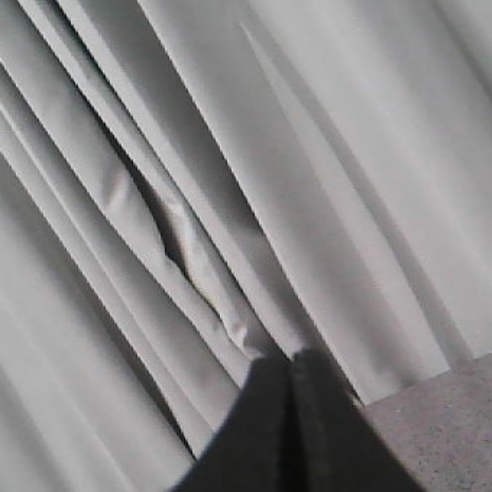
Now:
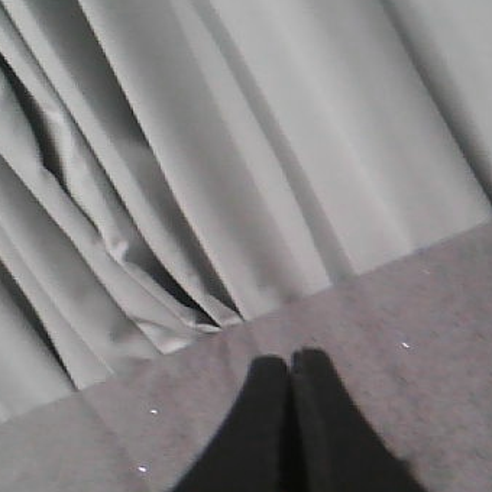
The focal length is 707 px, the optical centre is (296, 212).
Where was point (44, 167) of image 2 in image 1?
[167, 256]
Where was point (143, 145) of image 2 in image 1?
[259, 234]
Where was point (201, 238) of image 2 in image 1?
[317, 321]
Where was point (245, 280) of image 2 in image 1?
[361, 361]
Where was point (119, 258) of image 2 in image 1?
[239, 343]
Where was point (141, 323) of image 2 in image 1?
hidden
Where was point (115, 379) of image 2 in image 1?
hidden
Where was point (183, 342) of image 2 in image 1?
hidden
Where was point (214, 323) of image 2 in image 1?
hidden
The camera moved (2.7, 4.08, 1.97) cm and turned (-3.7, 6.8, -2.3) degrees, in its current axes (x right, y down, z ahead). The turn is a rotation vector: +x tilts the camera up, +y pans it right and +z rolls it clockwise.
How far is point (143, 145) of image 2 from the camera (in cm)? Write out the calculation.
Match in image 1: (259, 234)
Lens distortion: small
Corrected for the turn = (259, 234) rotated by (3.7, -6.8, 2.3) degrees = (174, 185)
Disparity in y = 185 - 145 = 40 px
Pixels from centre = 185 - 212 = -27 px
Depth = (focal length * move down - pixels from centre * move ahead) / disparity = (707 * 4.08 - (-27) * 1.97) / 40 = (2884.56 - (-53.19)) / 40 = 2937.75 / 40 = 73.4 cm
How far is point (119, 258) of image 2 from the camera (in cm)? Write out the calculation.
Match in image 1: (239, 343)
Lens distortion: small
Corrected for the turn = (239, 343) rotated by (3.7, -6.8, 2.3) degrees = (150, 294)
Disparity in y = 294 - 258 = 36 px
Pixels from centre = 294 - 212 = 82 px
Depth = (focal length * move down - pixels from centre * move ahead) / disparity = (707 * 4.08 - 82 * 1.97) / 36 = (2884.56 - 161.54) / 36 = 2723.02 / 36 = 75.6 cm
